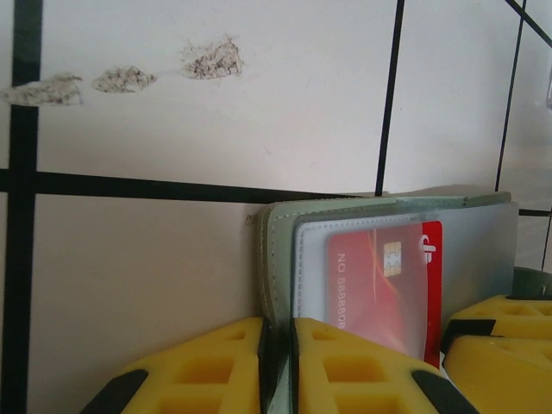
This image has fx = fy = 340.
[request] Checking alignment with the red credit card at column 373, row 278: does the arm go left or right? Answer in a sentence.
[reply] I'm going with right.
[request] Depth to the red credit card at column 373, row 278, please. In millimeters, please. Tell me briefly.
[reply] Close to 106 millimetres.
